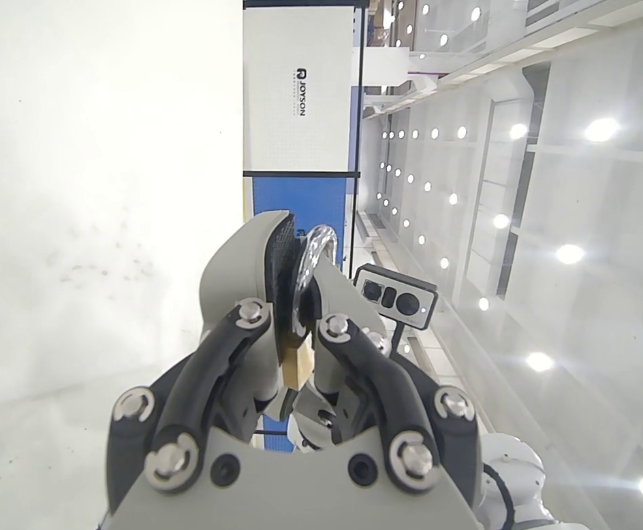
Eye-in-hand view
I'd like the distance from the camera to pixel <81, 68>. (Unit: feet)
Relative to the camera, pixel <81, 68> sits at a depth of 0.6 feet.
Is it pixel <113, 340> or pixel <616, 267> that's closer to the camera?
Pixel <113, 340> and pixel <616, 267> differ in depth, and the closer of them is pixel <113, 340>.
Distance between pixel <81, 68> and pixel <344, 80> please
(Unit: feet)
The estimated distance from pixel <344, 80> to pixel <81, 68> is 9.4 feet.
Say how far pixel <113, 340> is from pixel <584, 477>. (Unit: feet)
Pixel <584, 477> lies at a distance from pixel <113, 340> of about 18.3 feet.
